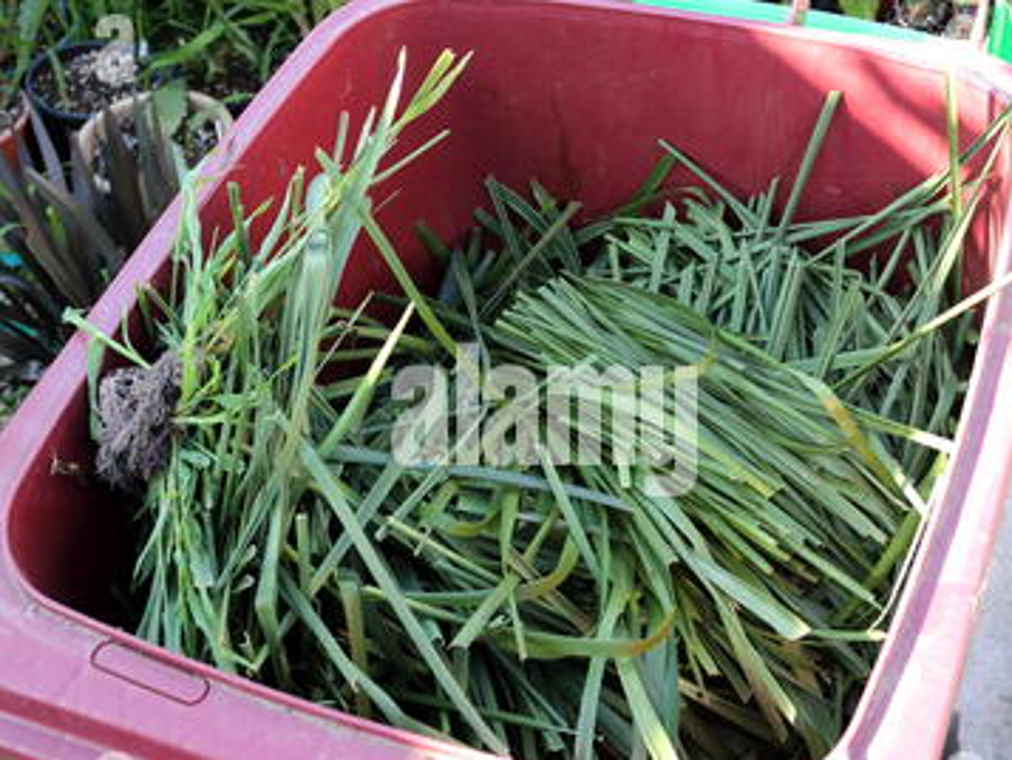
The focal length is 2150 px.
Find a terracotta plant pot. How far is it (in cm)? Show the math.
Position in the image: (128, 112)
Endpoints: (80, 131), (225, 106)
Span in the image = √((225 - 80)² + (131 - 106)²) = 147 px
Physical span ≈ 13.9 cm
Distance from the camera = focal length × physical span / span in the image = 2150 × 13.9 / 147 = 203.3 cm
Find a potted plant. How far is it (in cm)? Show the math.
Position in the image: (80, 83)
Endpoints: (35, 109), (137, 49)
Span in the image = √((137 - 35)² + (109 - 49)²) = 118 px
Physical span ≈ 12.0 cm
Distance from the camera = focal length × physical span / span in the image = 2150 × 12.0 / 118 = 218.6 cm
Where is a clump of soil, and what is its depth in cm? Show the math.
Position in the image: (137, 421)
Endpoints: (120, 489), (165, 353)
Span in the image = √((165 - 120)² + (489 - 353)²) = 143 px
Physical span ≈ 8.7 cm
Distance from the camera = focal length × physical span / span in the image = 2150 × 8.7 / 143 = 130.8 cm
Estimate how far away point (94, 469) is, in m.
1.337
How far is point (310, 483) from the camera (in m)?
1.328
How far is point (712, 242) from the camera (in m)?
1.566
